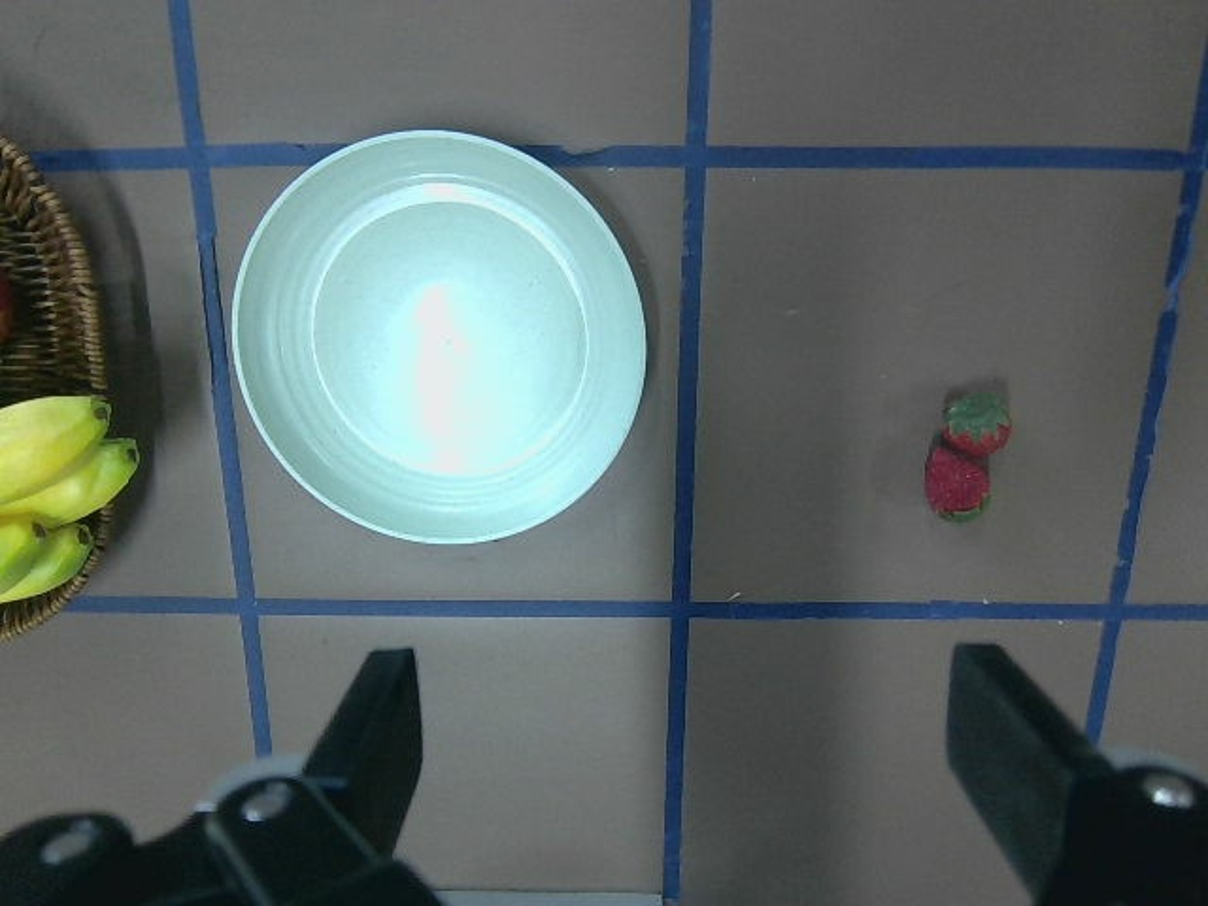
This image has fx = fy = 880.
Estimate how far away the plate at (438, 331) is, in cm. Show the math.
Physical span ≈ 19.6 cm
Edges: (233, 336), (644, 336)
Span in pixels = 644 - 233 = 411 px
Depth = focal length × physical span / span in pixels = 880 × 19.6 / 411 = 42.0 cm
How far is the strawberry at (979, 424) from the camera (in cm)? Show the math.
Physical span ≈ 3.1 cm
Edges: (944, 424), (1010, 424)
Span in pixels = 1010 - 944 = 66 px
Depth = focal length × physical span / span in pixels = 880 × 3.1 / 66 = 41.3 cm
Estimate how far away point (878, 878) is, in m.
0.538
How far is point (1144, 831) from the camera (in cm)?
9.2
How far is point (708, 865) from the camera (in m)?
0.536
